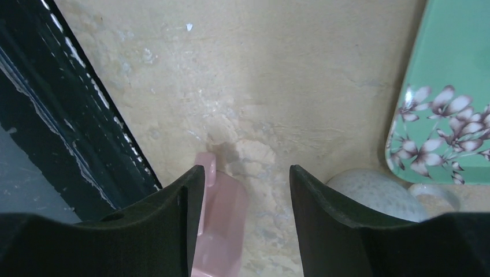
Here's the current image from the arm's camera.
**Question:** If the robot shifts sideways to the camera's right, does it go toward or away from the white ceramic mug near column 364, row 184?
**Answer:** Toward

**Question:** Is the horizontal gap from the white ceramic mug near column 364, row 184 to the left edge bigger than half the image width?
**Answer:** Yes

